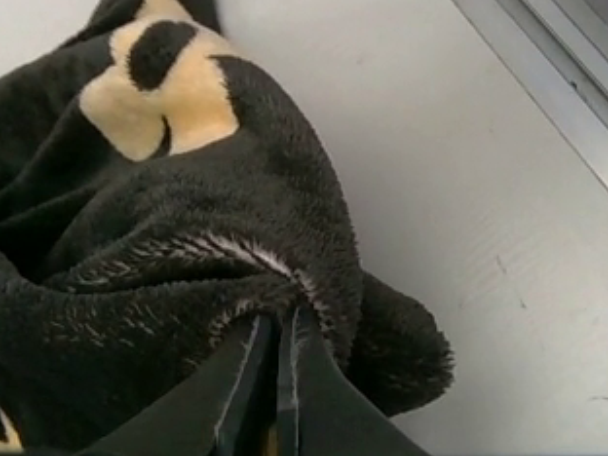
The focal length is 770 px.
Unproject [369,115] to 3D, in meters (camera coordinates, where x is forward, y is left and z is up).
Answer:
(0.350, -0.030, 0.051)

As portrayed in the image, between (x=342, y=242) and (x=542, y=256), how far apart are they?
183mm

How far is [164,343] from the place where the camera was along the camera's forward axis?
0.16 meters

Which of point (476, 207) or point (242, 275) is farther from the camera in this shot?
point (476, 207)

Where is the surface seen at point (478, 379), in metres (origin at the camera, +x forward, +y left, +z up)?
(0.312, -0.072, -0.062)

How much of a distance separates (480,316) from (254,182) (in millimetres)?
178

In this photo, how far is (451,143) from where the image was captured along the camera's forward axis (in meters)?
0.34

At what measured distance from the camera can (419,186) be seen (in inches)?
13.23

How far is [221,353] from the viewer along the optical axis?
0.390 ft

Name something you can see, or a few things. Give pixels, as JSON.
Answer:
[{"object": "pillowcase", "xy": [76, 250]}]

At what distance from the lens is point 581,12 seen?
343 millimetres

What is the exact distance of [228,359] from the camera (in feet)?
0.38

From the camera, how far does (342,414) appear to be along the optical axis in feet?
0.31

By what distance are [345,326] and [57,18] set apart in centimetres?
32.6

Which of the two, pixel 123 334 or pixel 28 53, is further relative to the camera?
pixel 28 53

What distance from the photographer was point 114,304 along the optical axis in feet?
0.53

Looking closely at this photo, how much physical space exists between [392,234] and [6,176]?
16.6 cm

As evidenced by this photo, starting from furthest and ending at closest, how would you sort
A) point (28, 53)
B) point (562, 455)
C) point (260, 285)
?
point (28, 53) → point (562, 455) → point (260, 285)
